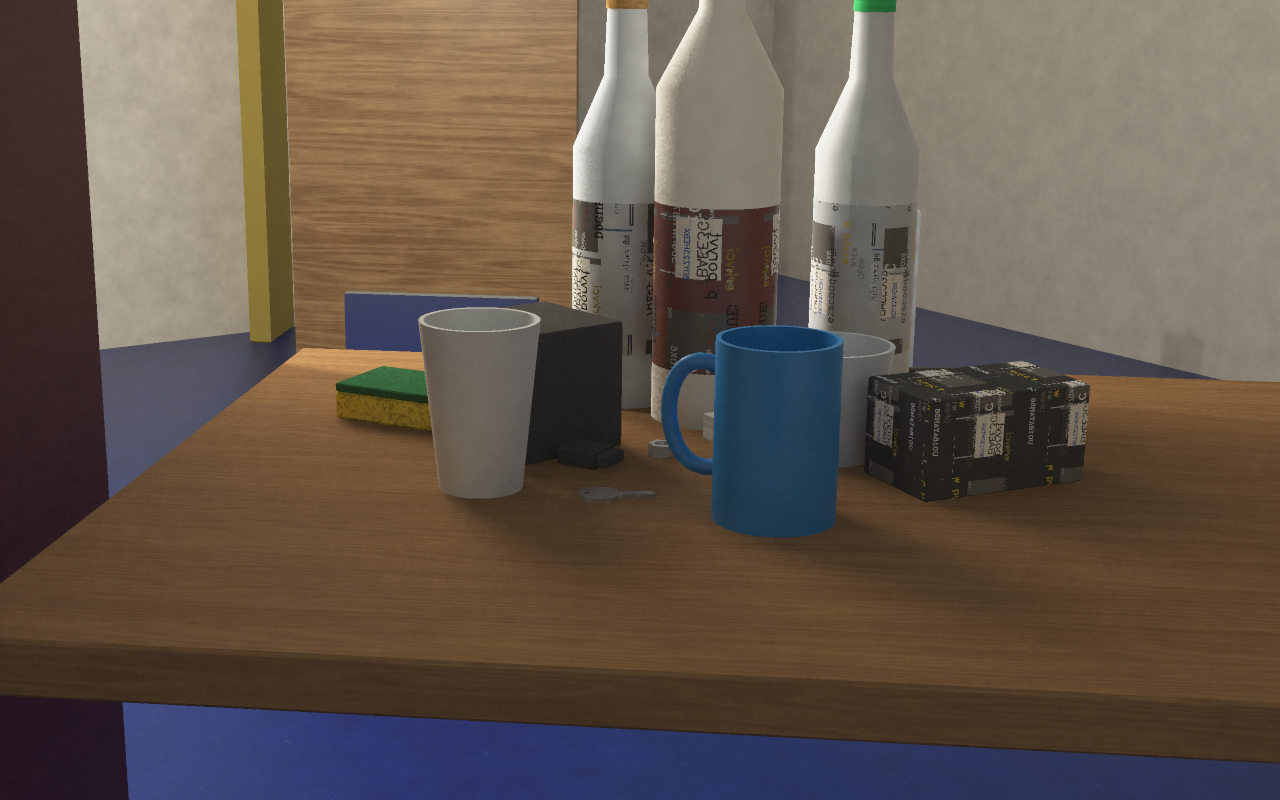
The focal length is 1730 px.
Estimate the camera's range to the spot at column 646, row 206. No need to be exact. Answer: 1.2 meters
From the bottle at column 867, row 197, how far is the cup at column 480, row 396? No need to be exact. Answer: 0.4 meters
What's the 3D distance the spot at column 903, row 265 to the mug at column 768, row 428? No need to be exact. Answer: 0.3 meters
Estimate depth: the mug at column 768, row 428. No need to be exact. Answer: 1.0 meters
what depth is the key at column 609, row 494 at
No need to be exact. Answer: 1.1 meters
